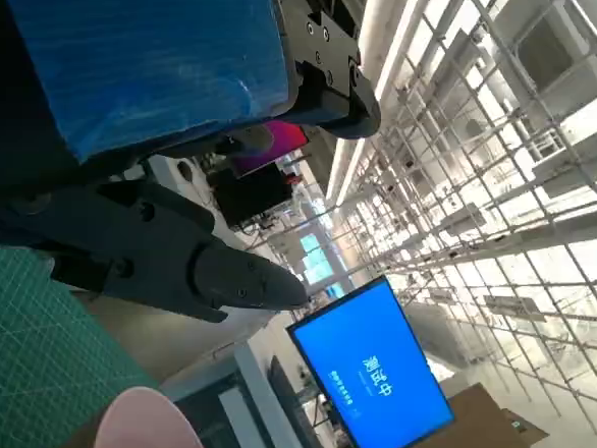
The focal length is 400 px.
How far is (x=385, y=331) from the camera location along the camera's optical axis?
1217 millimetres

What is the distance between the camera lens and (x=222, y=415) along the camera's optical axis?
3.890 ft

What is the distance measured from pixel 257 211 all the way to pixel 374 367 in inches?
34.46

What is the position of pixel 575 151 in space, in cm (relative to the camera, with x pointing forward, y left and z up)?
(287.9, -201.6, 53.2)

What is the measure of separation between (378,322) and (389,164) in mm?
5025

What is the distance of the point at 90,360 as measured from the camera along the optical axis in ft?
1.456

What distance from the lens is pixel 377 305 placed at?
1208 mm

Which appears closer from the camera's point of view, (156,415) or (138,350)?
(156,415)

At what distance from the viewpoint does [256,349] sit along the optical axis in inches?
43.44

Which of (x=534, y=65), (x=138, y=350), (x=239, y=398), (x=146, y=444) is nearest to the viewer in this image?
(x=146, y=444)

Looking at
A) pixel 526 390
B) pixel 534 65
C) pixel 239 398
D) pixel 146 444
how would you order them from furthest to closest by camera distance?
1. pixel 526 390
2. pixel 534 65
3. pixel 239 398
4. pixel 146 444

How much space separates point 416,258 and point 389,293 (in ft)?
16.314

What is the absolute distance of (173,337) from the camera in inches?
91.99

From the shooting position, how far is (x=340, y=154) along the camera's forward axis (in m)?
5.611

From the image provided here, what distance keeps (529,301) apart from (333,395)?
4.040 metres

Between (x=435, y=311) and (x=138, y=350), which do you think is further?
(x=435, y=311)

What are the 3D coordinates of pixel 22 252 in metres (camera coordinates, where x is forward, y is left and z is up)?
(0.415, 0.289, -0.029)

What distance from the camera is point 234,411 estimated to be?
1.052m

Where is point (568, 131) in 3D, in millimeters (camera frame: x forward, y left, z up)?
(2905, -1991, 679)

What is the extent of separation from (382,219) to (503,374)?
2.570m

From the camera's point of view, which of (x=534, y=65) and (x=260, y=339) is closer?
(x=260, y=339)

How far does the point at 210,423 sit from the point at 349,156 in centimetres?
478.2

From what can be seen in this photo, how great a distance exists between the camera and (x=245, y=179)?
5.954 ft
